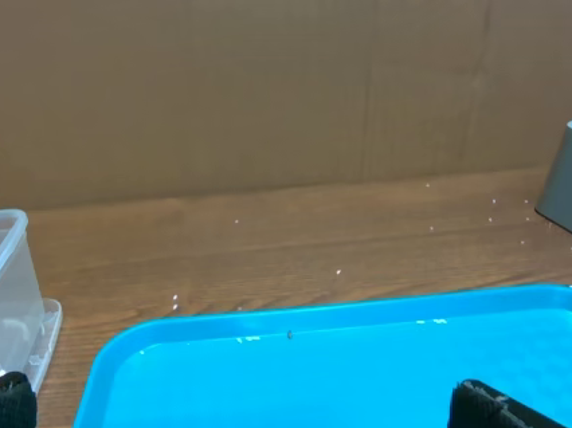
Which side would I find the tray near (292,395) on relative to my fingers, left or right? Right.
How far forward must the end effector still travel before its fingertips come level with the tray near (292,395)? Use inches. About 6.1 in.
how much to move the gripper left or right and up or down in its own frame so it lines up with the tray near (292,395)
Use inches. 1.3 in to the right, 6.2 in down.
